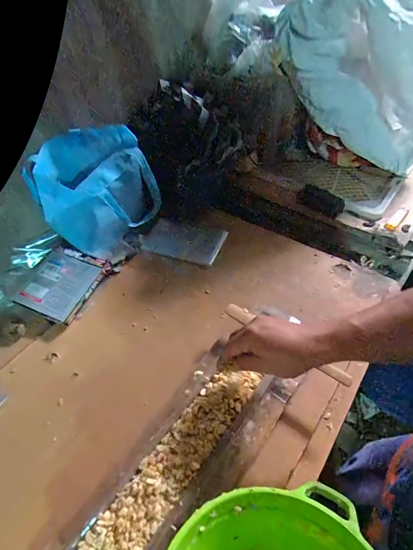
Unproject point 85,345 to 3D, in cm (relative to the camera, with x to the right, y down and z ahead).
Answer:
(-23.3, 13.5, 60.5)

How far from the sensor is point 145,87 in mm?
699

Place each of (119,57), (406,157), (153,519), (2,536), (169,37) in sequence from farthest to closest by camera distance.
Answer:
(406,157) > (169,37) > (119,57) > (2,536) > (153,519)

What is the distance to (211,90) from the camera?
82.6 cm

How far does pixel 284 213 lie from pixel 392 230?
0.238 meters

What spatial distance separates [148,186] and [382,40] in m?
0.588

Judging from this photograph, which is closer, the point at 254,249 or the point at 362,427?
the point at 254,249

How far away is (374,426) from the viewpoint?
1204mm

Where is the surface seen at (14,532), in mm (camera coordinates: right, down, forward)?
(-273, 366, 446)

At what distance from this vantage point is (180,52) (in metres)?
0.778

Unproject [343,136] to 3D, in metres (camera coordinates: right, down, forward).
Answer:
(0.350, -0.354, 0.799)

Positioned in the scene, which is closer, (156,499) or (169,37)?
(156,499)

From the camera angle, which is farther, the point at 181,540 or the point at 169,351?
the point at 169,351

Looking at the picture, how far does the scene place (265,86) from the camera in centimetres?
74.3

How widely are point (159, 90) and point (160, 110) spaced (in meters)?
0.039

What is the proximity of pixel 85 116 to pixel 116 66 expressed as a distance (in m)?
0.140

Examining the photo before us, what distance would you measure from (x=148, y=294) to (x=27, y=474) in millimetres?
359

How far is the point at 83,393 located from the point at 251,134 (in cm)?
75.8

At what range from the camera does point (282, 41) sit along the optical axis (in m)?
0.637

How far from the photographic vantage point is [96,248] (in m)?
0.721

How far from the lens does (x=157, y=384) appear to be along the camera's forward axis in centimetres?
54.4

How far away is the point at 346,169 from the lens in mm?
838

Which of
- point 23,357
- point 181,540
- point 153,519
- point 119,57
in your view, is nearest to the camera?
point 181,540
